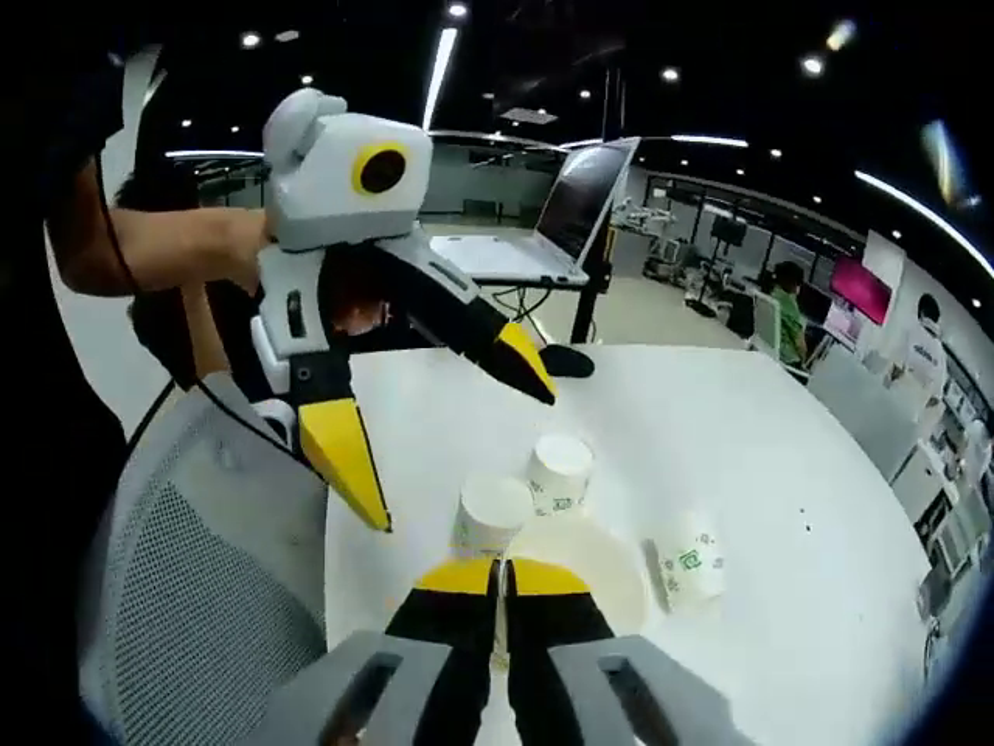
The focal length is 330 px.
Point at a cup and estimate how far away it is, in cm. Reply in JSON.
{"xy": [561, 465], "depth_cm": 25.6}
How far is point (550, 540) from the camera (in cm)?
13.7
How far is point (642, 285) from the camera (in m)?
4.143
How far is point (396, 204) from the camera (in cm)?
13.4
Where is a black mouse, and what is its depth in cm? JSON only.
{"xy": [564, 361], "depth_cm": 53.2}
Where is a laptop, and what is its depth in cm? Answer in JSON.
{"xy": [550, 255], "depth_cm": 56.0}
